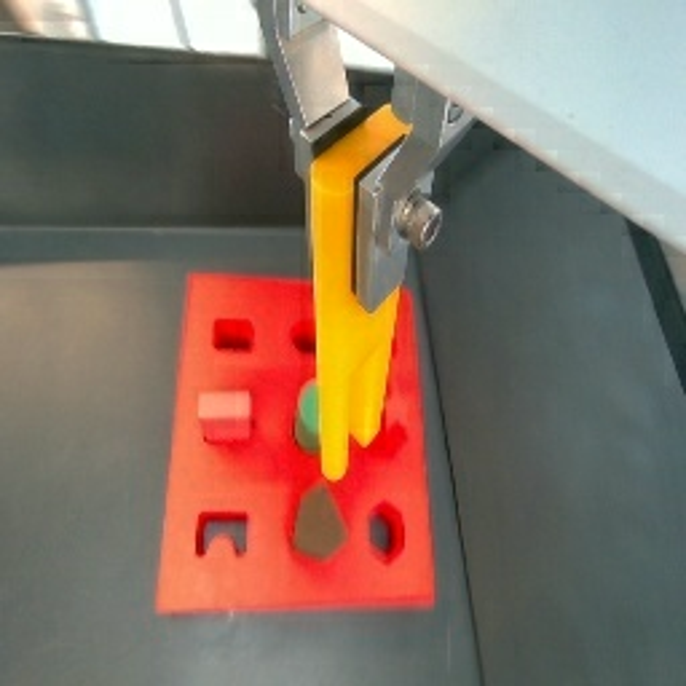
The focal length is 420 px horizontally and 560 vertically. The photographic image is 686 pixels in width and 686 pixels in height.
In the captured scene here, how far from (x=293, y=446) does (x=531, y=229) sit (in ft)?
0.97

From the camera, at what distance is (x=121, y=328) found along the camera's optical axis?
0.43 m

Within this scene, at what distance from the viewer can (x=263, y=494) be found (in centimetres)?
36.1

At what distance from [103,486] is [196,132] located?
0.27 meters

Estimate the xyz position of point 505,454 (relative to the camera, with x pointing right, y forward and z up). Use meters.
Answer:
(0.168, 0.411, -0.082)

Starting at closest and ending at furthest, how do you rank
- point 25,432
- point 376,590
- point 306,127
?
1. point 306,127
2. point 376,590
3. point 25,432

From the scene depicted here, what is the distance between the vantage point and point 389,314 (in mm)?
181

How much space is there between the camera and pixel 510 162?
1.526 feet

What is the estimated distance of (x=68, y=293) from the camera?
0.44 meters

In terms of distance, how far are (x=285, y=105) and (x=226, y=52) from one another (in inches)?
2.56

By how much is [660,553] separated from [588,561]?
0.166 ft

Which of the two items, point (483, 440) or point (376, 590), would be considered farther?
point (483, 440)

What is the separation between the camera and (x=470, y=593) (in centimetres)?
40.7

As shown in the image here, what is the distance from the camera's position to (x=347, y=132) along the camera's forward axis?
0.436 feet

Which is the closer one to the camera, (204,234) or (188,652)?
(188,652)

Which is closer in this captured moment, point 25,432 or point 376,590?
point 376,590

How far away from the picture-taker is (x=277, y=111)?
0.42 m

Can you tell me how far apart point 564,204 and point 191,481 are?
0.41 m

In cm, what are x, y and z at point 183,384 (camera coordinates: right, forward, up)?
(-13.7, 37.9, -2.8)

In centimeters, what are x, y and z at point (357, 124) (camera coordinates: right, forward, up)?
(0.7, 13.5, 5.3)

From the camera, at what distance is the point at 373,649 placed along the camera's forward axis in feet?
1.26

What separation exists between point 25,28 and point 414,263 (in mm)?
423

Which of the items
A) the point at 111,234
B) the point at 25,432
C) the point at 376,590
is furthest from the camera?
the point at 111,234
